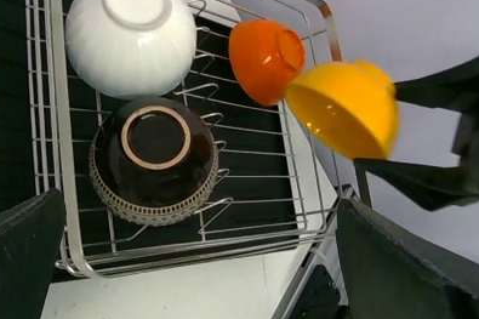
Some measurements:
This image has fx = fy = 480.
### Find: distance between gripper tips and the yellow-orange bowl at pixel column 342, row 101. [cm]
26.0 cm.

### Find: distance between gripper tips and the white bowl at pixel column 129, row 24. [cm]
26.0 cm.

